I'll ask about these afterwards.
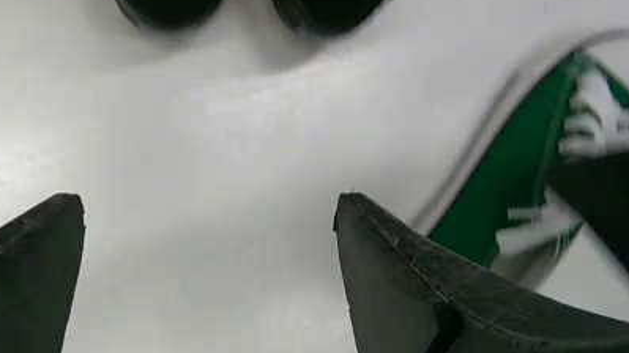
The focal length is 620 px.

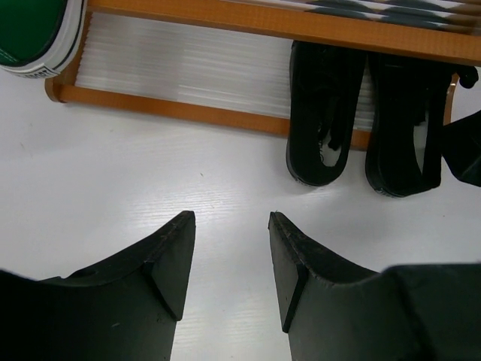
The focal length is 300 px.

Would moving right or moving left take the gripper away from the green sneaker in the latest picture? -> Right.
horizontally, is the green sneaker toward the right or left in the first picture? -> Right.
